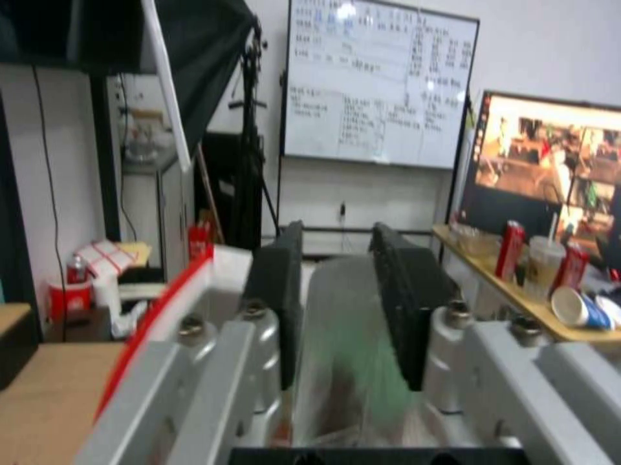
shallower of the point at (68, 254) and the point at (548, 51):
The point at (68, 254)
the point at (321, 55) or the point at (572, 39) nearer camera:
The point at (321, 55)
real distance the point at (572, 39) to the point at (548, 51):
22 centimetres
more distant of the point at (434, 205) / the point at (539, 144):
The point at (434, 205)
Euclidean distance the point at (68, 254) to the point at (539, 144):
157 centimetres
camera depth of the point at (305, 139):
233 centimetres
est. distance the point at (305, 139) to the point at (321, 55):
45 centimetres
